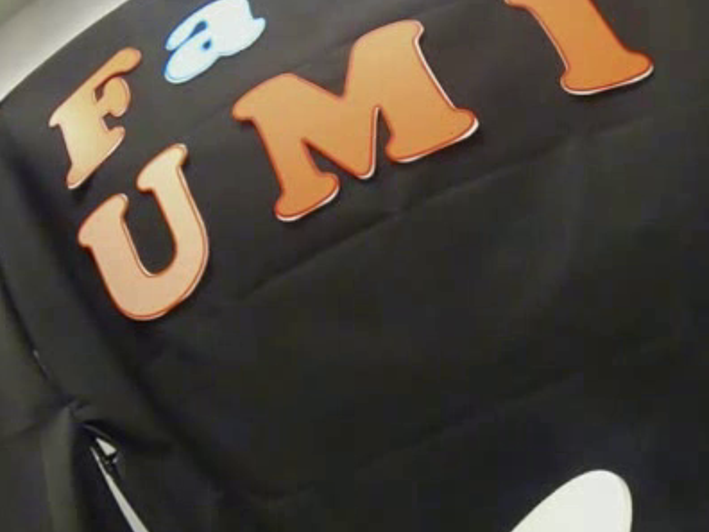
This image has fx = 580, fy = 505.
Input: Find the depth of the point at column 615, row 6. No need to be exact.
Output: 84 cm
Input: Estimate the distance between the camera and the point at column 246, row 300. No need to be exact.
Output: 105 cm
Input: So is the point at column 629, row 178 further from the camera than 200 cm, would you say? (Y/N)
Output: N
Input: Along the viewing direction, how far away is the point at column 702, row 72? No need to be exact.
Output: 78 cm
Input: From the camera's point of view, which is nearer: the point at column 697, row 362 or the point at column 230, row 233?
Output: The point at column 697, row 362
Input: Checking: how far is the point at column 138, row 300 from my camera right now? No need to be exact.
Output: 116 cm
